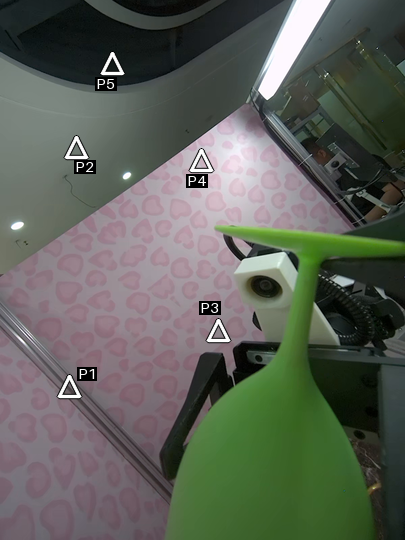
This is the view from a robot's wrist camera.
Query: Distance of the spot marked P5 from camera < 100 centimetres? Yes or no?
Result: no
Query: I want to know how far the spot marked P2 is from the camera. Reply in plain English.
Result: That's 200.0 centimetres.
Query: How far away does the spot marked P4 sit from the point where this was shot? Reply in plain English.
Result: 77.5 centimetres, roughly.
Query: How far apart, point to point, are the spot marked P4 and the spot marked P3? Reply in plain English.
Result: About 58.8 centimetres apart.
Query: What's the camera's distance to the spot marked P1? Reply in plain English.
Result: Around 68.0 centimetres.
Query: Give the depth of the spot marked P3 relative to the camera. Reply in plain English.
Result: It's 77.7 centimetres away.
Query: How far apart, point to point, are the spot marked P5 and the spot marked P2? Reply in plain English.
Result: Just about 74.7 centimetres.
